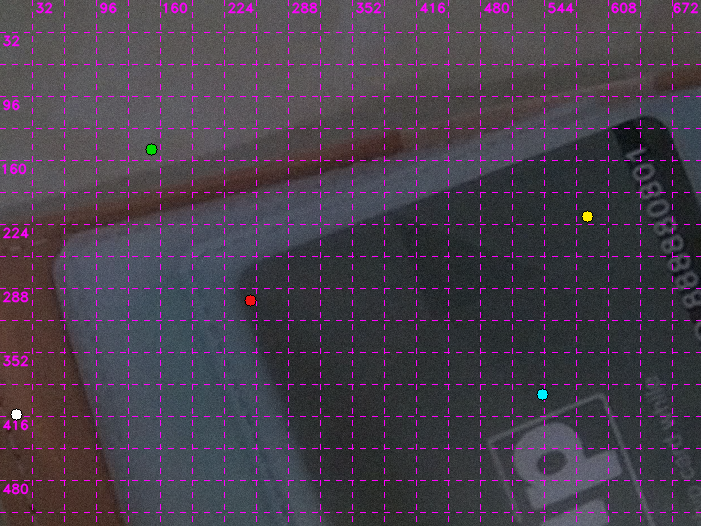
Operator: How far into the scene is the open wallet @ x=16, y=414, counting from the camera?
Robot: 9.2 cm
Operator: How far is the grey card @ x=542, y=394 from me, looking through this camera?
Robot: 10.2 cm
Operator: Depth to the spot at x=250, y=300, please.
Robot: 9.7 cm
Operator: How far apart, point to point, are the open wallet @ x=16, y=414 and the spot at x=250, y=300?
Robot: 2.8 cm
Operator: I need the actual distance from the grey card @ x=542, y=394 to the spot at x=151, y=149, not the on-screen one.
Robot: 5.6 cm
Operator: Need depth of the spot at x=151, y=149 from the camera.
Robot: 11.1 cm
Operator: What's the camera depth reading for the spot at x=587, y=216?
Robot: 10.7 cm
